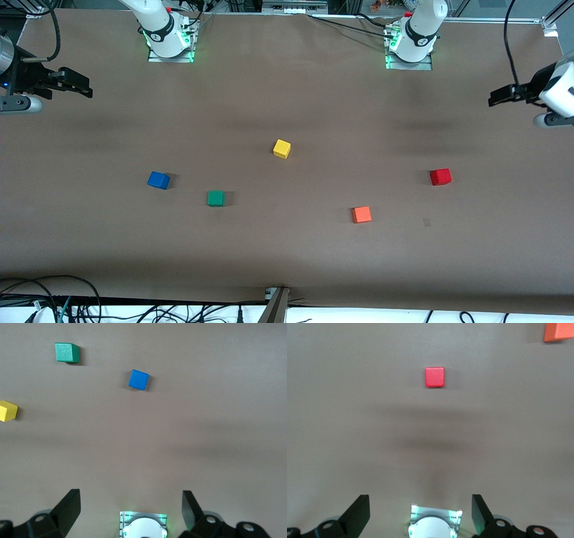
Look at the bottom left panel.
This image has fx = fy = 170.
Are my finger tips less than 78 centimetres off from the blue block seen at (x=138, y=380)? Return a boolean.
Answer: true
